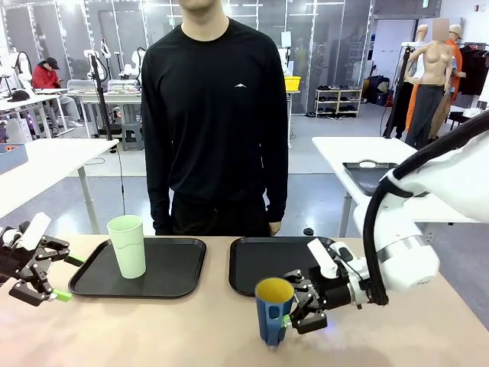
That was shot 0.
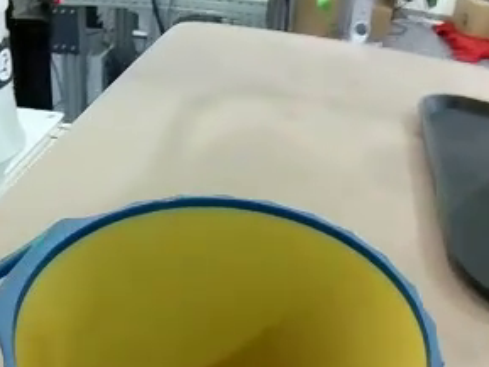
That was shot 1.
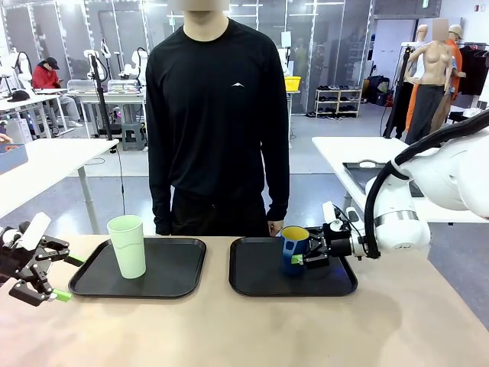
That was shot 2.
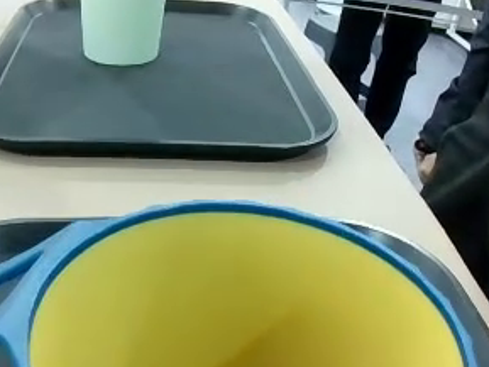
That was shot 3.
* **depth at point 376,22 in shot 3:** 190.8 cm.
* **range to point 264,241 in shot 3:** 12.5 cm.
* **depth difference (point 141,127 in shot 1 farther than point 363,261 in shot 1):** 38.5 cm.
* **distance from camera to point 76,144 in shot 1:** 46.9 cm.
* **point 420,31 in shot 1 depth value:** 421.5 cm.
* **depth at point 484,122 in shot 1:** 59.5 cm.
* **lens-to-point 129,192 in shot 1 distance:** 41.5 cm.
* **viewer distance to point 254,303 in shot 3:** 13.1 cm.
